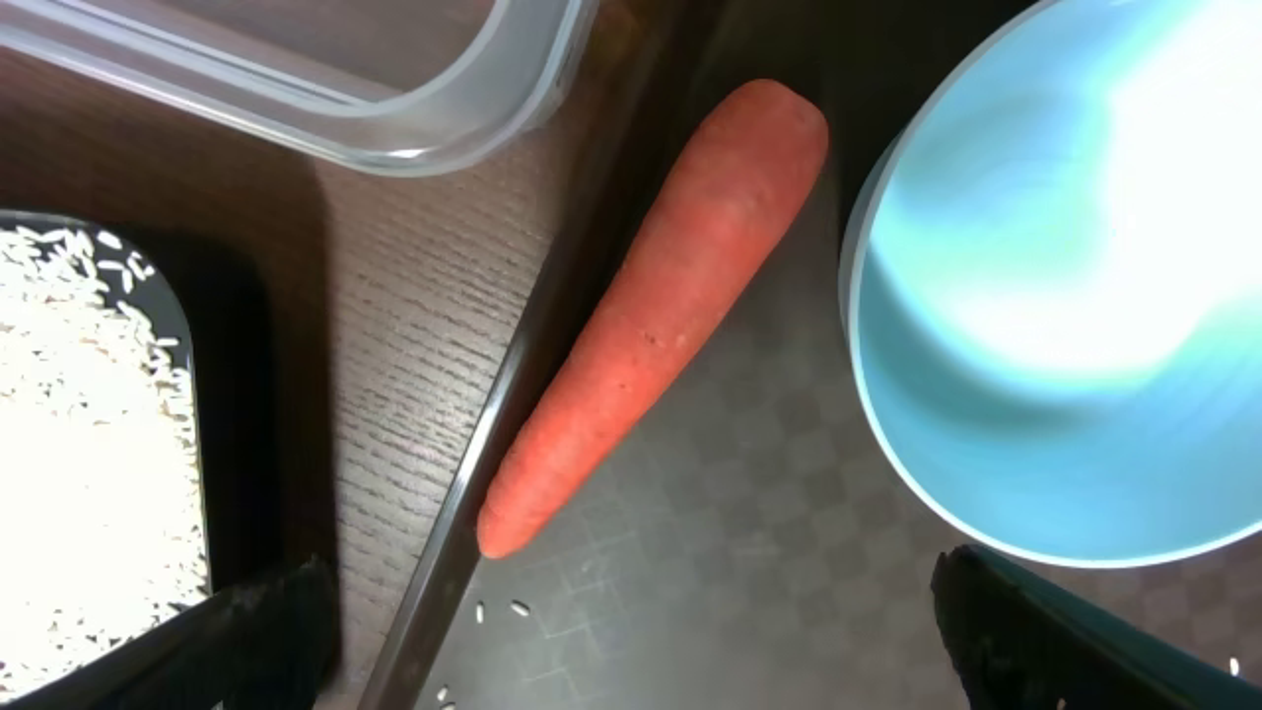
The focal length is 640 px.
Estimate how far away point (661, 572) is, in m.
0.19
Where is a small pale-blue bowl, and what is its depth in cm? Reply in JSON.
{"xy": [1067, 296], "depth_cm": 16.9}
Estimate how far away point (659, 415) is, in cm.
18.0
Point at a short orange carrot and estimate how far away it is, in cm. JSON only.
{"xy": [651, 324], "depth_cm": 14.6}
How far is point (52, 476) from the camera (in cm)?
18.0
